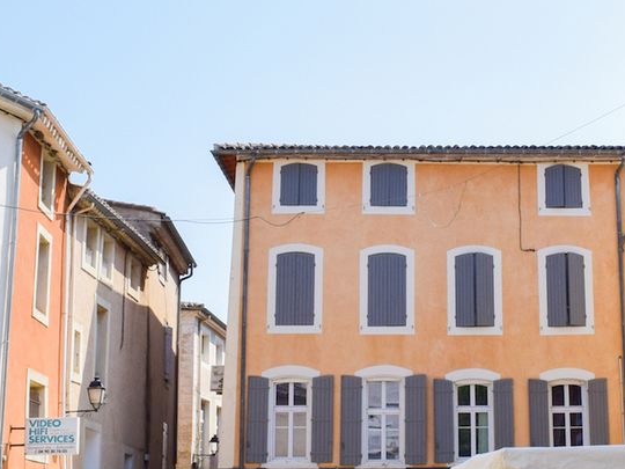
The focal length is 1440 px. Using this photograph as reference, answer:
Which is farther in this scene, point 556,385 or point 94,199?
point 556,385

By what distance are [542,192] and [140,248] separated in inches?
406

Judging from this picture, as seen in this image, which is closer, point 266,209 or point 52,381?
point 52,381

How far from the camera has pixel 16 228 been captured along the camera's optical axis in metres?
24.7

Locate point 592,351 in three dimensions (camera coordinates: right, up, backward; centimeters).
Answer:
(704, -295, -3588)

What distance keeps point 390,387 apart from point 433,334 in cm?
175

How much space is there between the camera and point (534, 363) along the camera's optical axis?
1412 inches

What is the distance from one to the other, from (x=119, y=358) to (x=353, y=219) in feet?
22.8

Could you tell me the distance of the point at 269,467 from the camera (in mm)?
34857

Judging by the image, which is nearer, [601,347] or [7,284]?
[7,284]

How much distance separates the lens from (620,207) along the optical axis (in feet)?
121

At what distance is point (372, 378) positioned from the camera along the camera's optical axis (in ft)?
117

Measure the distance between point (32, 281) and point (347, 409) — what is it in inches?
476

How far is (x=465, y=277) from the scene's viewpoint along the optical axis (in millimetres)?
36480

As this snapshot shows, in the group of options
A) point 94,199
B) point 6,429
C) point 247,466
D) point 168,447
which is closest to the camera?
point 6,429

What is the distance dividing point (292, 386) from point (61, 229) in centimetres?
953

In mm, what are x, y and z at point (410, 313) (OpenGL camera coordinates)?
(2475, -1983, -36253)

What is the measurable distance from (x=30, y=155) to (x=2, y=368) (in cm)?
402

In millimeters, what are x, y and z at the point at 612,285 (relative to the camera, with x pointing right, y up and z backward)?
(7670, -1307, -36295)

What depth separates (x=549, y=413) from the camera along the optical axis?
35486mm

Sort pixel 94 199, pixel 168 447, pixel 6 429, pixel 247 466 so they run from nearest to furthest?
pixel 6 429 → pixel 94 199 → pixel 247 466 → pixel 168 447

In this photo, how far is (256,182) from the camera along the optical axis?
36.9 metres

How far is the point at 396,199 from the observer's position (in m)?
36.9
